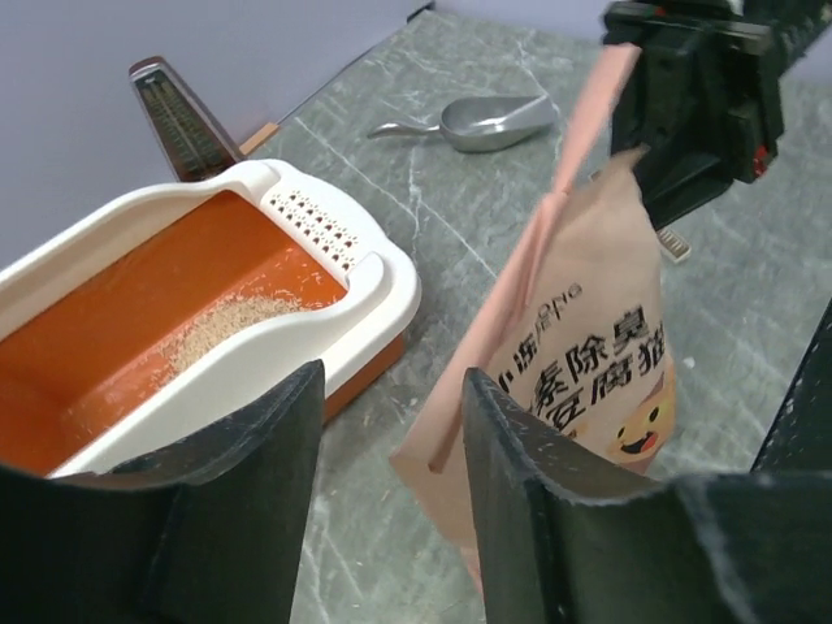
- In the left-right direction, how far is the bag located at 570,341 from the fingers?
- Right by 7.8 cm.
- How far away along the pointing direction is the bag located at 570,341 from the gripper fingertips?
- 6.1 cm.
